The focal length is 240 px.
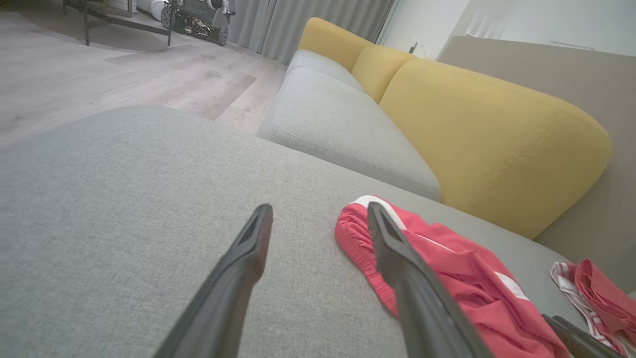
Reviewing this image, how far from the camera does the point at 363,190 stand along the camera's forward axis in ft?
1.336

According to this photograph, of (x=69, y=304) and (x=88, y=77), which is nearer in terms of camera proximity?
(x=69, y=304)

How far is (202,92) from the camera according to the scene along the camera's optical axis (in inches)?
57.49

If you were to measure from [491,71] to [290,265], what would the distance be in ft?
4.808

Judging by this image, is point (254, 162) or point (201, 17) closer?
point (254, 162)

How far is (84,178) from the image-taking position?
0.223m

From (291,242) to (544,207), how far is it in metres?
0.793

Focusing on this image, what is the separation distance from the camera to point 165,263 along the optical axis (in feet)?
0.611

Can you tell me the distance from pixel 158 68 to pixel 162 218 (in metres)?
1.736

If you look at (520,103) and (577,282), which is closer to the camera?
(577,282)

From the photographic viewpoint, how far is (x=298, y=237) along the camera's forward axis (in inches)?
10.09

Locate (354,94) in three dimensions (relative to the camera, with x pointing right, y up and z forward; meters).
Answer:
(0.183, 0.482, 1.230)

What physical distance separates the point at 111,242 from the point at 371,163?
0.566m

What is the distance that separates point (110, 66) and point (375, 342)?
1.765 meters

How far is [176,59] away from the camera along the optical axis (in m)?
1.762

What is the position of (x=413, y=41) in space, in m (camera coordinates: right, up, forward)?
(0.853, 1.323, 2.133)

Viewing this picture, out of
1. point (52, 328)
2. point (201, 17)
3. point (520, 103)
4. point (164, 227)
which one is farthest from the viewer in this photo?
point (201, 17)

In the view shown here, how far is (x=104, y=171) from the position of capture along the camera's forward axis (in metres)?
0.239

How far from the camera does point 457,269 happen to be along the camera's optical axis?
0.230 metres

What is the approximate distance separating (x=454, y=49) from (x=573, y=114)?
1.234 metres

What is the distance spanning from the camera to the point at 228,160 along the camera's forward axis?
32.9 cm

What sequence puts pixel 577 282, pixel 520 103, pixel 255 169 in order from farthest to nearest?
pixel 520 103, pixel 577 282, pixel 255 169

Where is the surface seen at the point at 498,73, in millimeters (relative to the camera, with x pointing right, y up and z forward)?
(864, 556, 1133)
